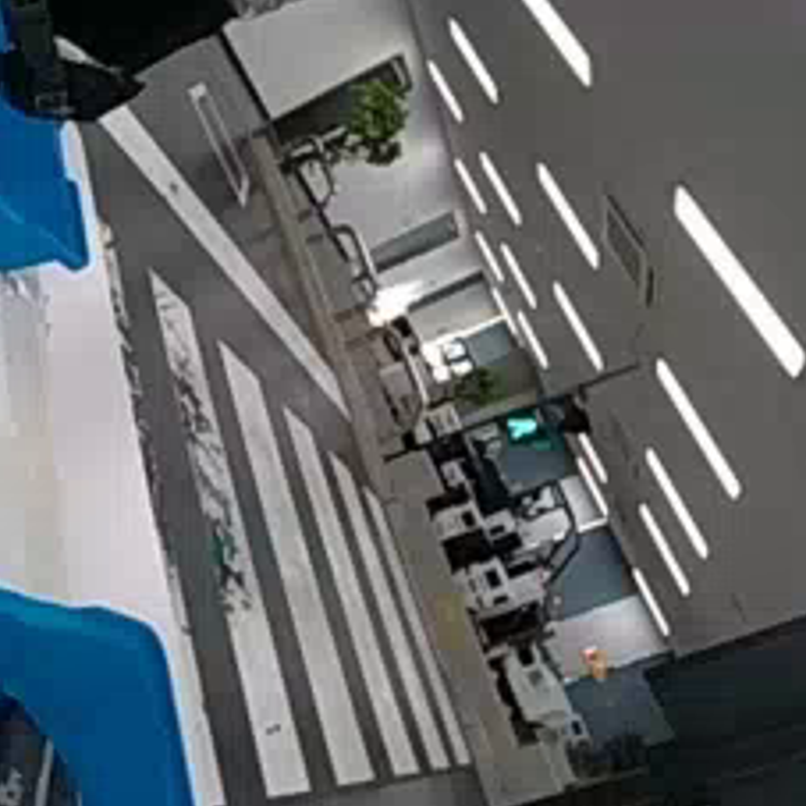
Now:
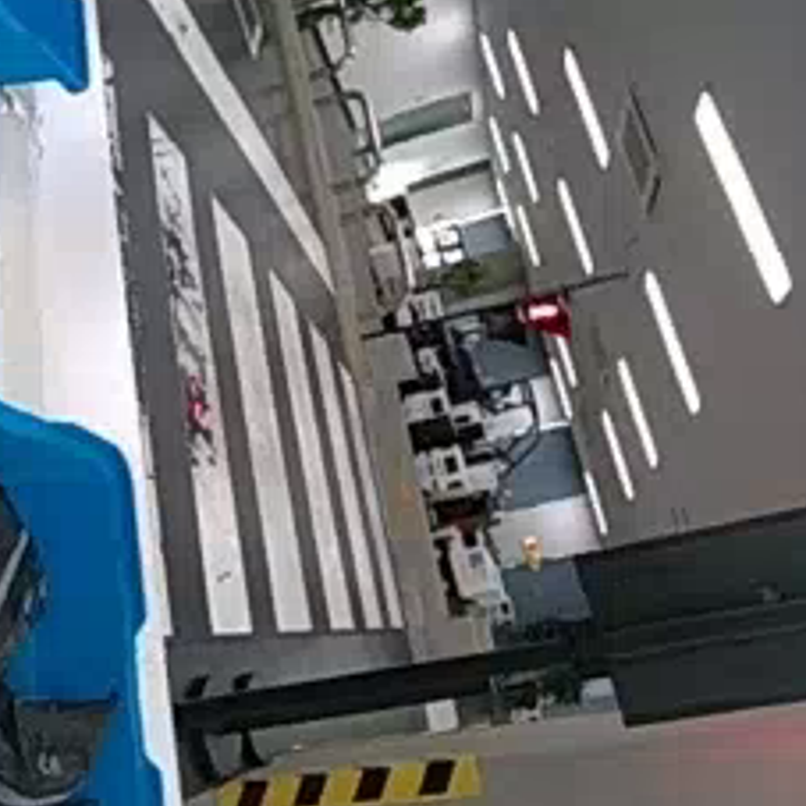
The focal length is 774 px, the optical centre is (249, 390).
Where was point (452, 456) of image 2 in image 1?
[493, 569]
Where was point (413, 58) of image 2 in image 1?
[395, 188]
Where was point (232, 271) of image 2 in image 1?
[246, 411]
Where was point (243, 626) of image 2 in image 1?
[300, 784]
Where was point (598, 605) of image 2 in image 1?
[679, 723]
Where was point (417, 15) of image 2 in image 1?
[393, 151]
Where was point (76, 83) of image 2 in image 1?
[76, 260]
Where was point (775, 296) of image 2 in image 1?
[791, 369]
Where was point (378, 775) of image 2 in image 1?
out of view
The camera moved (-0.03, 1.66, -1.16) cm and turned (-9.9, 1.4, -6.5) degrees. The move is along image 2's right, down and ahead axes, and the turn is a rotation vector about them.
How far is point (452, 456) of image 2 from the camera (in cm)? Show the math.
Same point in image 1: (493, 569)
Lens distortion: small
Corrected for the turn = (493, 569) rotated by (9.9, -1.4, 6.5) degrees = (453, 456)
Shift in x = 453 - 452 = 1 px, too small to triangulate
Depth by eye ≈ 938.7 cm
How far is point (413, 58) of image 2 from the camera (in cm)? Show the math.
Same point in image 1: (395, 188)
Lens distortion: small
Corrected for the turn = (395, 188) rotated by (9.9, -1.4, 6.5) degrees = (415, 57)
Shift in x = 415 - 413 = 2 px, too small to triangulate
Depth by eye ≈ 787.2 cm
